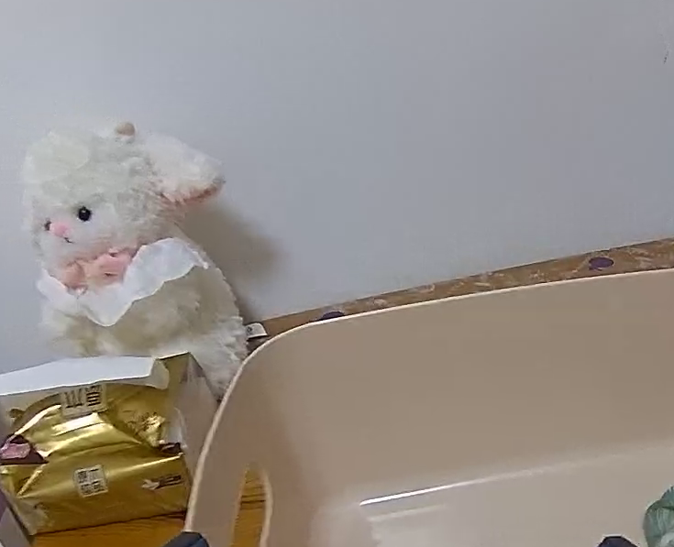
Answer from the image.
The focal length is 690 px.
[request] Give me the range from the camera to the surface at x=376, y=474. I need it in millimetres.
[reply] 366mm
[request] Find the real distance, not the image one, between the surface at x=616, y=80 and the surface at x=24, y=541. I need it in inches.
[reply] 27.7in
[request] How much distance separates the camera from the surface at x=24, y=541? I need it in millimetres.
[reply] 592mm
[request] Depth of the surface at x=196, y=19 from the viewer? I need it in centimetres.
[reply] 51.1cm
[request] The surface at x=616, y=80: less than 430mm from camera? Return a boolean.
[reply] false
